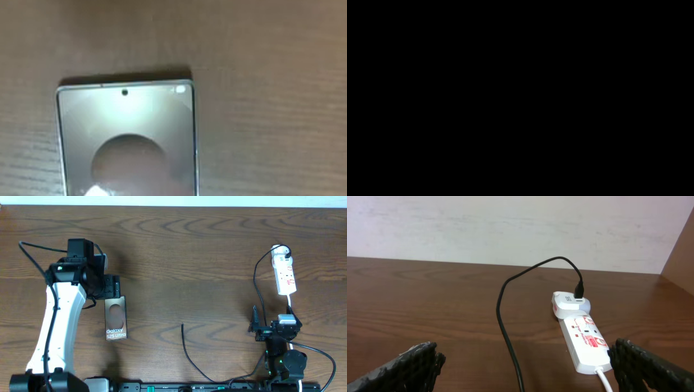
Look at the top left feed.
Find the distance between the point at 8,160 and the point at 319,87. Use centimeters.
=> around 18.9 centimetres
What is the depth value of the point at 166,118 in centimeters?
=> around 23.5 centimetres
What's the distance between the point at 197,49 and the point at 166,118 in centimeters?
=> around 4.3 centimetres
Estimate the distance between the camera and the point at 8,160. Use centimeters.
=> around 23.8 centimetres
